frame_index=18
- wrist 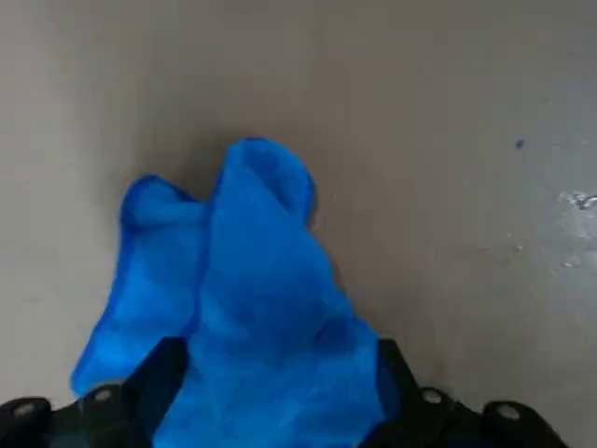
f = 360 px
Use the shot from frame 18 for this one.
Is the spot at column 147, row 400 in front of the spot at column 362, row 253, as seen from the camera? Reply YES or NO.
YES
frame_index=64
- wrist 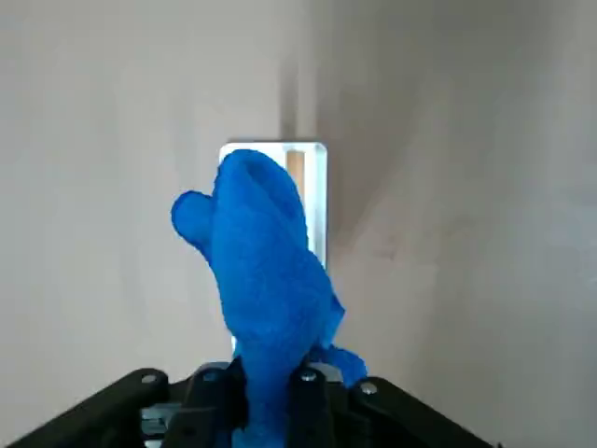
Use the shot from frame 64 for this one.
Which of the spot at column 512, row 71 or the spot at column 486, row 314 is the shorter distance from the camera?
The spot at column 512, row 71
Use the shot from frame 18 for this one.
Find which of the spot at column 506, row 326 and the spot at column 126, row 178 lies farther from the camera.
The spot at column 506, row 326
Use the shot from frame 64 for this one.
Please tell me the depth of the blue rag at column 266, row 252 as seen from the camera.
11.1 centimetres
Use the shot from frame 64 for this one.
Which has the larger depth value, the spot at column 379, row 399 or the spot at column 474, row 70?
The spot at column 474, row 70
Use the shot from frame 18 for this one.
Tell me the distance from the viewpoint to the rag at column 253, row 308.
14.4 centimetres
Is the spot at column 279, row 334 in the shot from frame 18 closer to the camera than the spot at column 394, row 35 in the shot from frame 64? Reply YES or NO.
YES
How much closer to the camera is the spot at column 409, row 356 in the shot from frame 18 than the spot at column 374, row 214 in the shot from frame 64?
20.7 centimetres
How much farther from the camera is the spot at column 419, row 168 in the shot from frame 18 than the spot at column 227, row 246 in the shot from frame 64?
4.0 centimetres
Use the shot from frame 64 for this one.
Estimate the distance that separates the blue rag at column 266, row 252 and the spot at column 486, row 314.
39.3 centimetres
